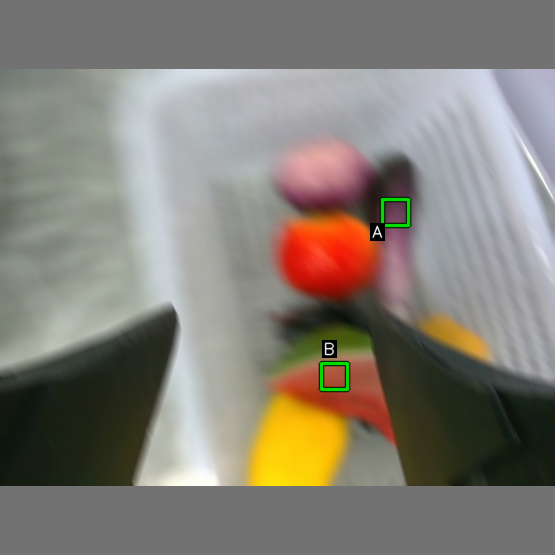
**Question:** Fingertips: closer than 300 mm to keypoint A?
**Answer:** yes

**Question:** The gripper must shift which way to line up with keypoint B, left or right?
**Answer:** right

